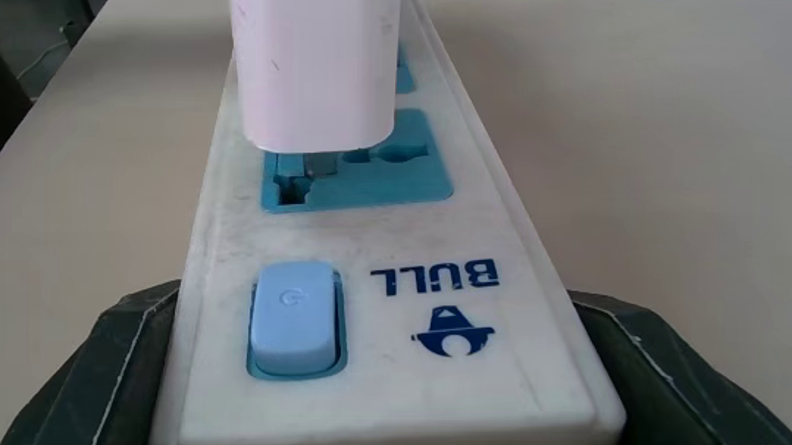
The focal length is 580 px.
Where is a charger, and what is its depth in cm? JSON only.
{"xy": [313, 18], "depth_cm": 7.0}
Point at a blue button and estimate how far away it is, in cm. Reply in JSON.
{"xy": [294, 320], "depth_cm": 7.2}
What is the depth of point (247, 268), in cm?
8.5
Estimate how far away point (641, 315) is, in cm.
7.4
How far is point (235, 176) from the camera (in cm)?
10.2
